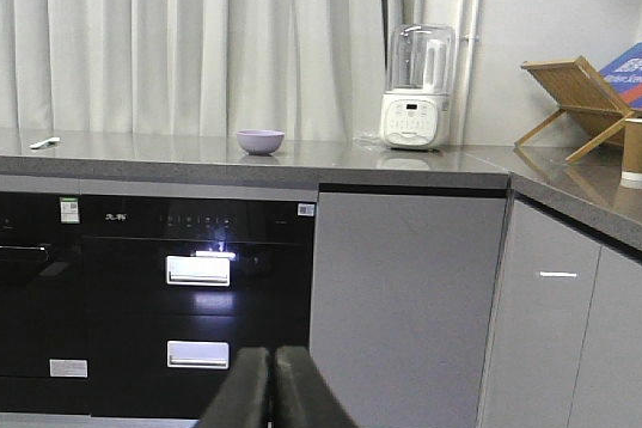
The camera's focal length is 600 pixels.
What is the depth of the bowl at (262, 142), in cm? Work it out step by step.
Actual size ≈ 11.3 cm
Edges: (238, 142), (281, 142)
Apparent size = 281 - 238 = 43 px
Distance from the camera = focal length · actual size / apparent size = 600 · 11.3 / 43 = 157.7 cm
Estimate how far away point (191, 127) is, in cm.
204.9
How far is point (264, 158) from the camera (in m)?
1.55
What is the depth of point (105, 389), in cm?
162.6
